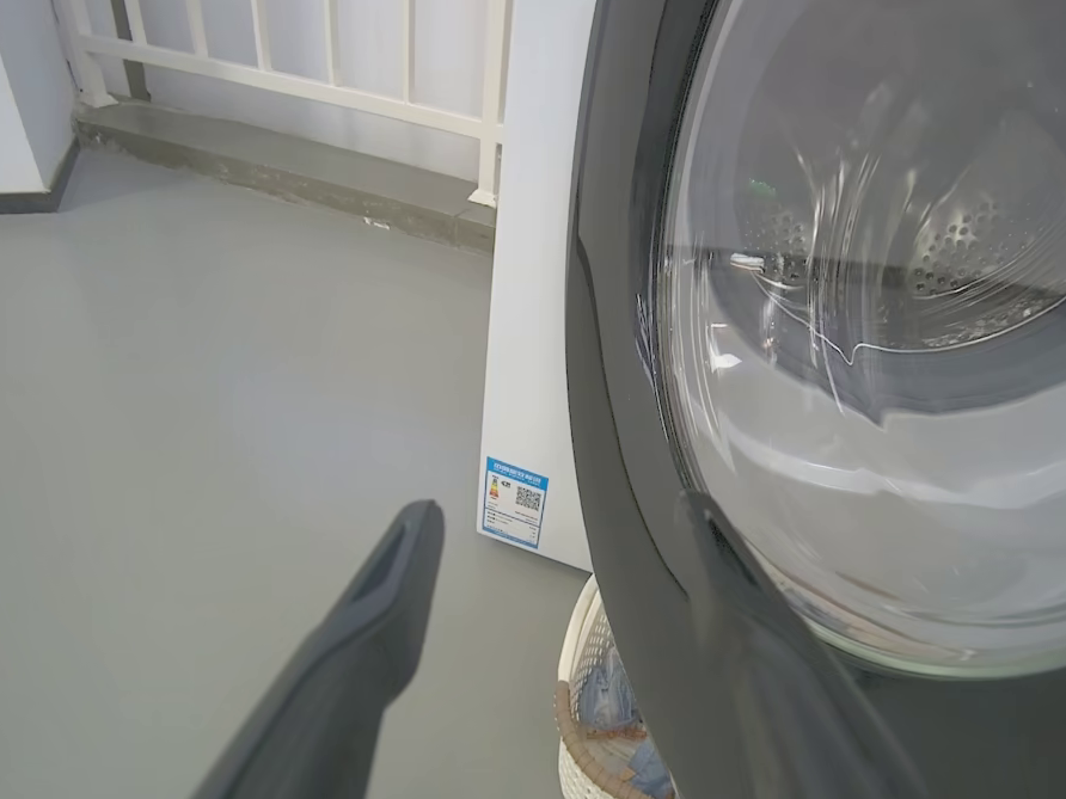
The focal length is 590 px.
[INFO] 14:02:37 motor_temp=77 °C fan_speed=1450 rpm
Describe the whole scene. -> A dark-rimmed, round glass door fills the right side, in front of a white washing machine with a blue and white label. Below it is a pale woven basket holding blue fabric, and two dark gripper fingers reach in from the bottom. The floor is smooth and grey, with a white railing along a low ledge at the back.
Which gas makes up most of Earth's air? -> Nitrogen makes up most of Earth's air.
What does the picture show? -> It shows a robot gripper near the round glass door of a washing machine, with a laundry basket below and a white railing behind.
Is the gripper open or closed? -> The gripper is open.
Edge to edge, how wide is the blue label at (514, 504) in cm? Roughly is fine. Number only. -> 6
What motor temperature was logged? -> The logged motor temperature was 77 °C.
